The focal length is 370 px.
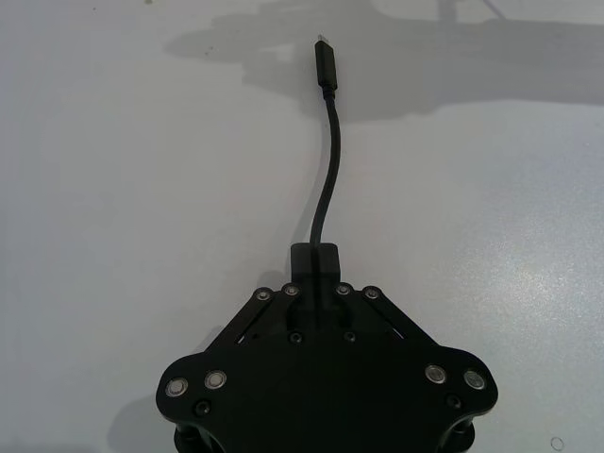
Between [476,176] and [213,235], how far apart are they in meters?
0.142

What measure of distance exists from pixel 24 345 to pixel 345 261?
0.157 meters

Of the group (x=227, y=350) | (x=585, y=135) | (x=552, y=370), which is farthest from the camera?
(x=585, y=135)

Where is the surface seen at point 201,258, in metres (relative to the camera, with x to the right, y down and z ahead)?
(-0.051, 0.015, 0.189)

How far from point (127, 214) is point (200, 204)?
0.133 ft

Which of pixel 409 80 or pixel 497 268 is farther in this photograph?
pixel 409 80

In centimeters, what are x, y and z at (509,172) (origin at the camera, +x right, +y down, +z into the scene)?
(11.1, -3.0, 19.6)

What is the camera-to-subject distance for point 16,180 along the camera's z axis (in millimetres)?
216

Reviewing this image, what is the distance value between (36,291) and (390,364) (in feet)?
0.584

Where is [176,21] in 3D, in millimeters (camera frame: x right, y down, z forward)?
(-87, -144, 256)

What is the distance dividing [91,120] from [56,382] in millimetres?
152

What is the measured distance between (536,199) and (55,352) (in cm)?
24.7

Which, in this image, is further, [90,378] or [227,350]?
[90,378]

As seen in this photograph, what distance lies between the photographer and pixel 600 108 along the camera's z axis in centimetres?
21.1

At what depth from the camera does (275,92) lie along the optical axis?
0.746ft

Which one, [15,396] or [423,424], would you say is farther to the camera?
[15,396]

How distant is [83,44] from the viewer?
253 mm

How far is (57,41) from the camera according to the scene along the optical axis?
25.5 cm

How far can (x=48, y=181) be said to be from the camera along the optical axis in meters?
0.214

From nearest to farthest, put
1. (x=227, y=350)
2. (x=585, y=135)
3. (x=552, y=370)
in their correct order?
1. (x=227, y=350)
2. (x=552, y=370)
3. (x=585, y=135)

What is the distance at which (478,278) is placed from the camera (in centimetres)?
17.4

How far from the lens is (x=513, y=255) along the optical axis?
17.8cm

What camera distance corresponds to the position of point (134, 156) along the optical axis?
217 millimetres
